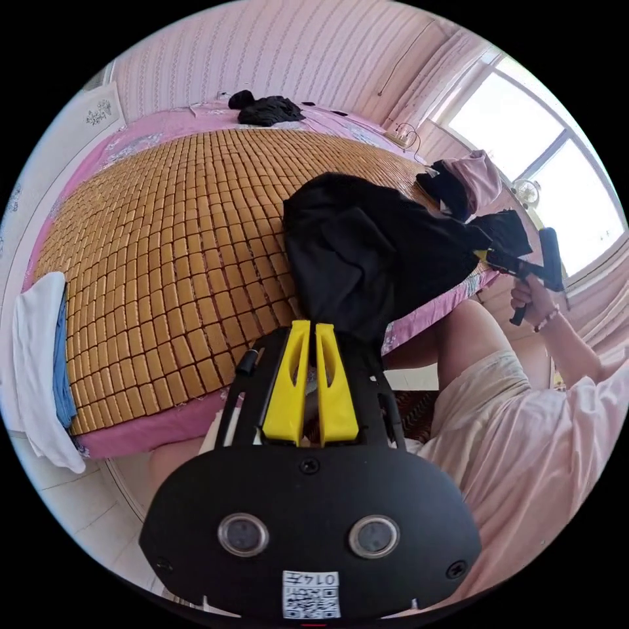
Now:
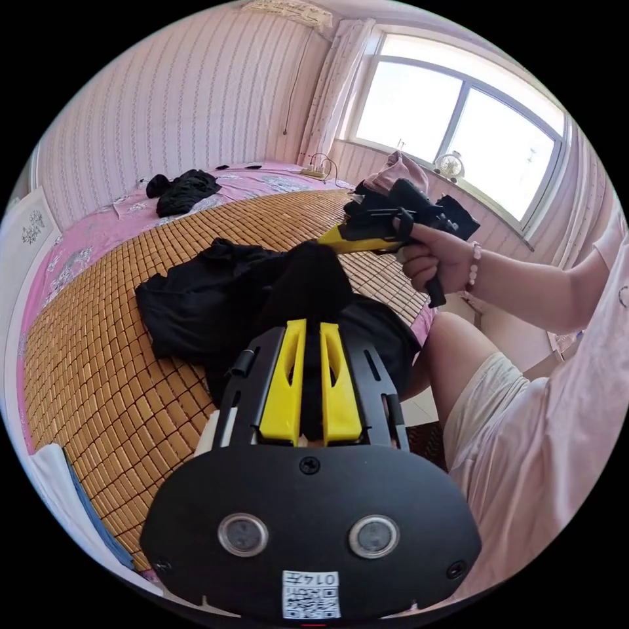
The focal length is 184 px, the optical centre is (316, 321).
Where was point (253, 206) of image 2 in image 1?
[333, 141]
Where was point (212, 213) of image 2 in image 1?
[293, 133]
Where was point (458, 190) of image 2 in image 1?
[526, 215]
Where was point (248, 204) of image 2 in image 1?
[328, 138]
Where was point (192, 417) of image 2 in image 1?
[225, 266]
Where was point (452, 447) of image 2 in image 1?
[444, 410]
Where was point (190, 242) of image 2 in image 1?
[268, 146]
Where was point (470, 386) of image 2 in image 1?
[478, 361]
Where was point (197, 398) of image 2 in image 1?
[238, 253]
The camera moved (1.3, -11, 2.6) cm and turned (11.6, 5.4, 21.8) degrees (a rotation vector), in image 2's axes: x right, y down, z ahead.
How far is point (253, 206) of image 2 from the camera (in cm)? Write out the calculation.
In image 1: (333, 141)
Lens distortion: too large to triangulate
Depth ~ 63.7 cm
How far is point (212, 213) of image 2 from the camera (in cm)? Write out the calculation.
In image 1: (293, 133)
Lens distortion: too large to triangulate
Depth ~ 56.3 cm
